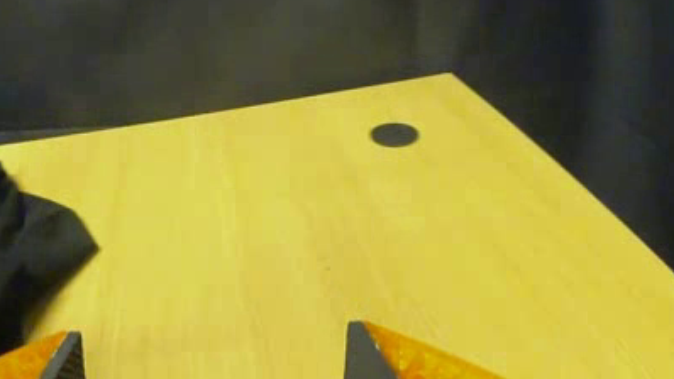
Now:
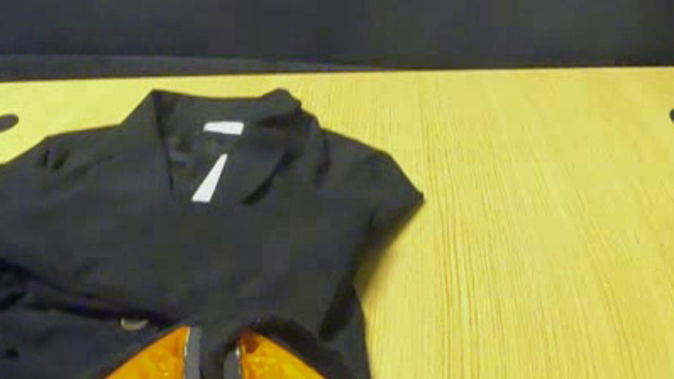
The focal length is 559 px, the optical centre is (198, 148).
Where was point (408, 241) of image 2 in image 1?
[76, 287]
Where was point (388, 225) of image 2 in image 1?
[55, 276]
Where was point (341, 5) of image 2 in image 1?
[61, 70]
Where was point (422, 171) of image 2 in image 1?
[105, 221]
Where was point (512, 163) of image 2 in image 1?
[191, 205]
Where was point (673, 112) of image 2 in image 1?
[375, 130]
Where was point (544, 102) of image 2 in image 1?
[241, 139]
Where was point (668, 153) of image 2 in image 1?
[358, 172]
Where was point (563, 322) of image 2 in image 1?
[204, 353]
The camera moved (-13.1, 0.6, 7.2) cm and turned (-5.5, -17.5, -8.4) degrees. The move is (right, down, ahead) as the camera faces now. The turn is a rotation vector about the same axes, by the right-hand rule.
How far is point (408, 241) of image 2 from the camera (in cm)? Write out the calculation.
In image 1: (76, 287)
Lens distortion: too large to triangulate
Depth ~ 38.2 cm
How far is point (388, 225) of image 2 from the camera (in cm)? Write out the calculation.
In image 1: (55, 276)
Lens distortion: too large to triangulate
Depth ~ 40.0 cm
